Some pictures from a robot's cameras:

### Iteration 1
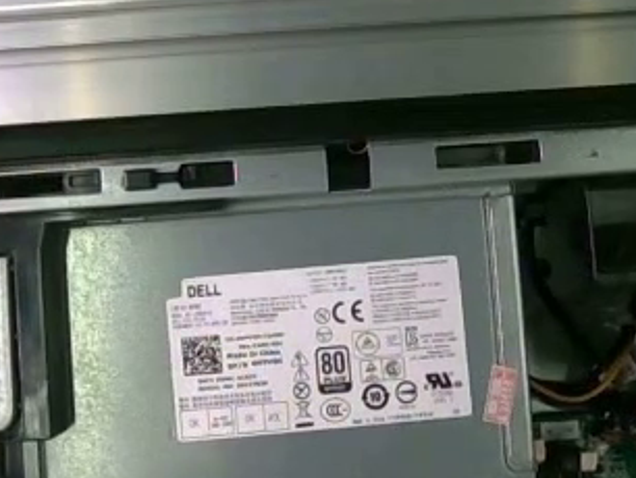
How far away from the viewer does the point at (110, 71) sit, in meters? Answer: Estimated at 0.377 meters.
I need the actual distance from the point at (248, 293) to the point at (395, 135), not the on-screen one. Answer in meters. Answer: Straight line: 0.056 meters.

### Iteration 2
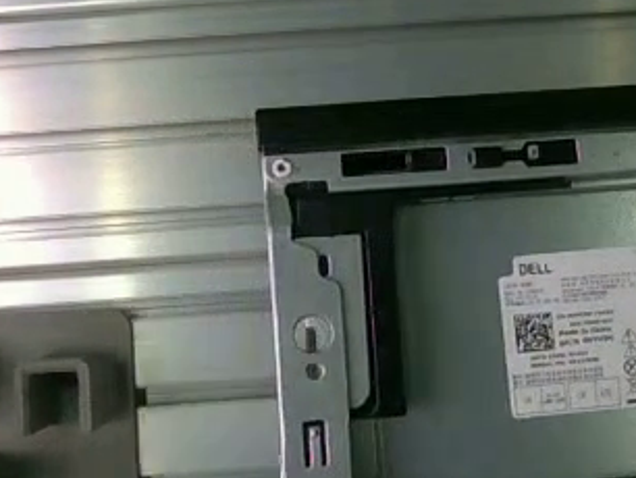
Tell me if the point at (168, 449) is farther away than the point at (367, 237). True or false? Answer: true
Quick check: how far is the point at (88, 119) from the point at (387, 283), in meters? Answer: Straight line: 0.218 meters.
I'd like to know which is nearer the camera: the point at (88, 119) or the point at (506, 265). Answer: The point at (506, 265) is the nearer one.
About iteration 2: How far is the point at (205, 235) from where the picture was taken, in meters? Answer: Roughly 0.374 meters from the viewpoint.
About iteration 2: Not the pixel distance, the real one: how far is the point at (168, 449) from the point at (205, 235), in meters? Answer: Approximately 0.098 meters.
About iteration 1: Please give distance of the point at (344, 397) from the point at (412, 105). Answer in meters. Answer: Estimated: 0.078 meters.
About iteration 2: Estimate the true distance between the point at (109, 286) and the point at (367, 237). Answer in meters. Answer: I'd say 0.198 meters.
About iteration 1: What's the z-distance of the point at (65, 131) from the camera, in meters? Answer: I'd estimate 0.205 meters.
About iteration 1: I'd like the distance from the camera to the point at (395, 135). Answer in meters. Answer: Approximately 0.209 meters.
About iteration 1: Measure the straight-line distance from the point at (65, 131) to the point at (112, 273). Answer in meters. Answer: About 0.038 meters.
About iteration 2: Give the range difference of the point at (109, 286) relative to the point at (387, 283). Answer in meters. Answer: By about 0.163 meters.
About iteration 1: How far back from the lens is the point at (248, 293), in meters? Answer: It's roughly 0.215 meters from the lens.
